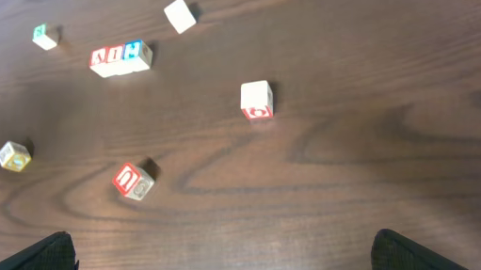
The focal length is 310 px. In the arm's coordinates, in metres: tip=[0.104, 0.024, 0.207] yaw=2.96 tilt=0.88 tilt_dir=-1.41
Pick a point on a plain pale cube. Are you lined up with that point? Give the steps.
Plain pale cube: at (178, 12)
Where the gripper would land, going straight down: (308, 263)
Error right in the image ≈ -0.140 m
Error up in the image ≈ 0.325 m
Image right, in the arm's axes = (cos(yaw), sin(yaw)) = (cos(2.96), sin(2.96)) = (-0.984, 0.181)
Image up, in the arm's axes = (-sin(yaw), cos(yaw)) = (-0.181, -0.984)
Move = error right × image right + error up × image up = -0.140 × (-0.984, 0.181) + 0.325 × (-0.181, -0.984) = (0.079, -0.345) m
Goal = tip + move = (0.104, 0.024) + (0.079, -0.345) = (0.183, -0.321) m
Length of the move = √(0.079² + (-0.345)²) = 0.354 m
Lined up (within 0.02 m)? 0.354 ≥ 0.02, so no
